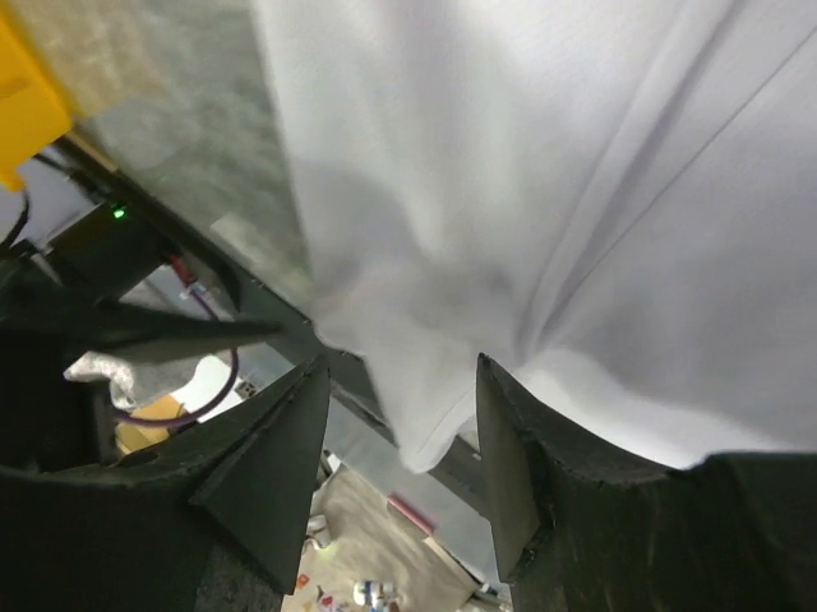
1. How far in front of the tool tip does the white cloth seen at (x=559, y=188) sit along the gripper's axis, ignoring sideways offset, in cm? Roughly is fine.
1 centimetre
2. How far should the end effector advance along its axis to be level with the yellow tray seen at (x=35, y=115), in cm? Roughly is fine.
21 centimetres
3. how far is the white cloth off the gripper centerline, left or right, in cm? Roughly is fine.
4 centimetres to the right
4. Is the yellow tray left or right of the robot hand?
Left
